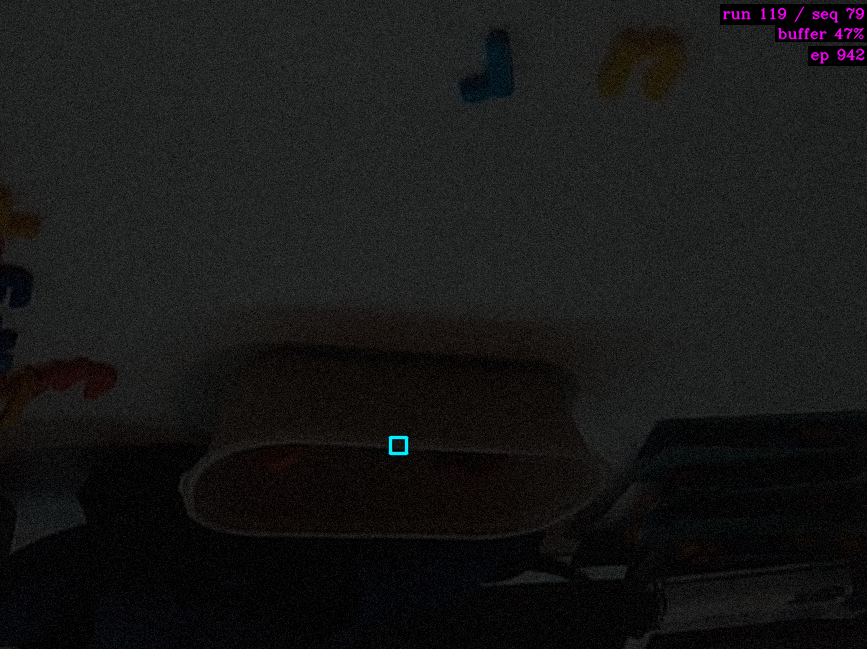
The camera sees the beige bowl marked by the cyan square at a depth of 407 millimetres.
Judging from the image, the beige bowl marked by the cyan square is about 164 millimetres long.
